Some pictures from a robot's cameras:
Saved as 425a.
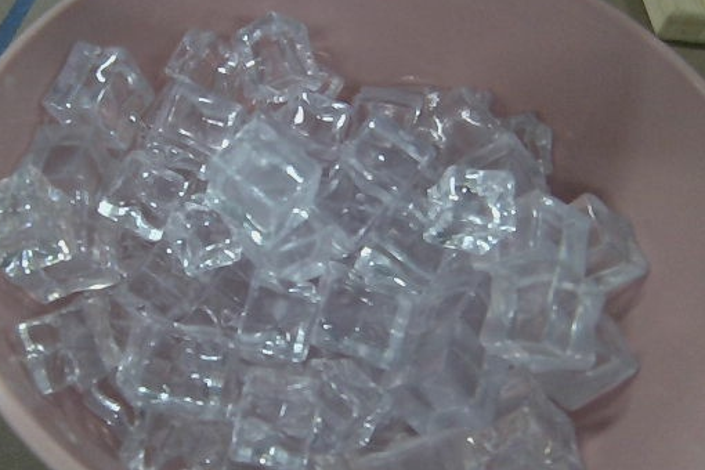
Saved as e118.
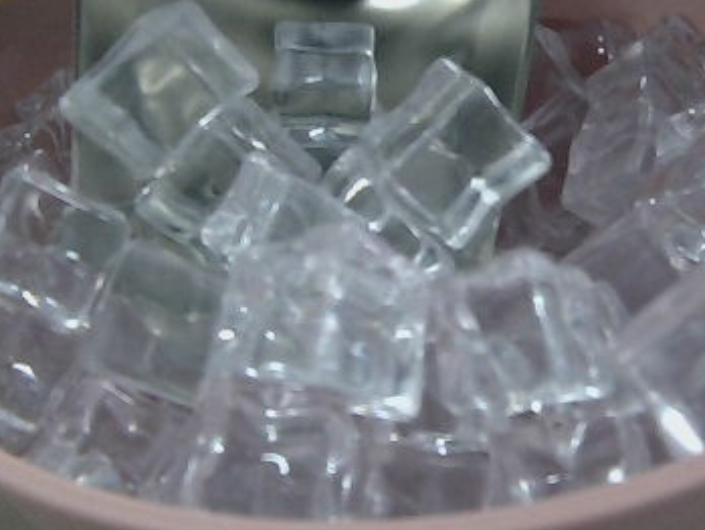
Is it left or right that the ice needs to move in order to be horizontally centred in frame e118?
Right.

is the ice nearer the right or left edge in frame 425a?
Right.

